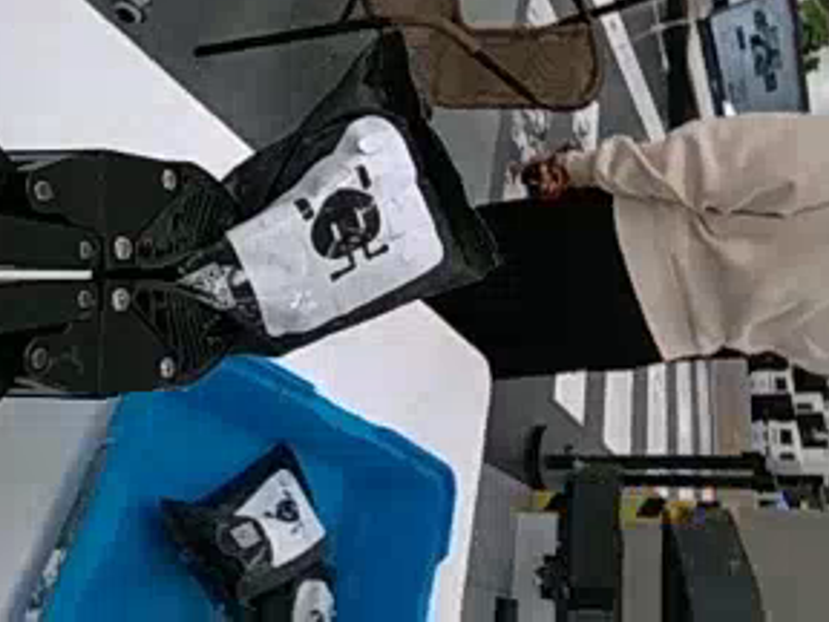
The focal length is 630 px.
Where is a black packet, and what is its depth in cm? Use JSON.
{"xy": [248, 534], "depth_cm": 38.3}
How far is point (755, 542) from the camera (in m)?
2.092
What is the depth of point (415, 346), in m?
0.674
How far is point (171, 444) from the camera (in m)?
0.412
